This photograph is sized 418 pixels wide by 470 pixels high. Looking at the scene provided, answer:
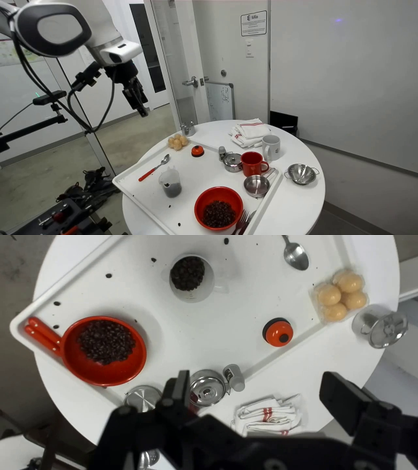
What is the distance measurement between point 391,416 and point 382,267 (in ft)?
1.95

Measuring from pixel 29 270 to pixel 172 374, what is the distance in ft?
3.45

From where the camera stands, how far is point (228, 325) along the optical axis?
56.9 cm

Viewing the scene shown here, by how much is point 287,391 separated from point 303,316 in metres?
0.24

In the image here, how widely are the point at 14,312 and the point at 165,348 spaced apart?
1148 millimetres

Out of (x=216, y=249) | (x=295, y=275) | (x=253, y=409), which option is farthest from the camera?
(x=253, y=409)

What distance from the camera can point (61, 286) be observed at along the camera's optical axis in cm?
46.0

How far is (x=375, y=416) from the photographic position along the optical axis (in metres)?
0.10

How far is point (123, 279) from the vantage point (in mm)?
480

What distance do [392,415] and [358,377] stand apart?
2.461ft

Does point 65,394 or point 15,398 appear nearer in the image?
point 65,394

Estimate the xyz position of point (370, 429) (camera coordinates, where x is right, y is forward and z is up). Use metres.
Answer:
(0.062, 0.092, -0.029)

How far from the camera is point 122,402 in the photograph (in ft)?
2.12

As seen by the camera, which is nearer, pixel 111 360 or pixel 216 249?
pixel 216 249

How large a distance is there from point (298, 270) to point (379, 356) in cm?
41.0

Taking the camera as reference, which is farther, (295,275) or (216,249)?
(295,275)

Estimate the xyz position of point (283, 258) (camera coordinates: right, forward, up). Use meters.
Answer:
(0.159, 0.512, 0.203)

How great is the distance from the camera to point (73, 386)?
0.59 meters

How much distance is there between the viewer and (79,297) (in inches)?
19.17

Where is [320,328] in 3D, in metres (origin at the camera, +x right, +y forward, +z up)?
(0.284, 0.615, 0.063)

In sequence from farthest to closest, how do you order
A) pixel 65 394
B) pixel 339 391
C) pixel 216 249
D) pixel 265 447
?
pixel 65 394, pixel 216 249, pixel 339 391, pixel 265 447

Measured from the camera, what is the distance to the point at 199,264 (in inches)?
18.89

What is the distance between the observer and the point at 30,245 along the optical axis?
1112 millimetres
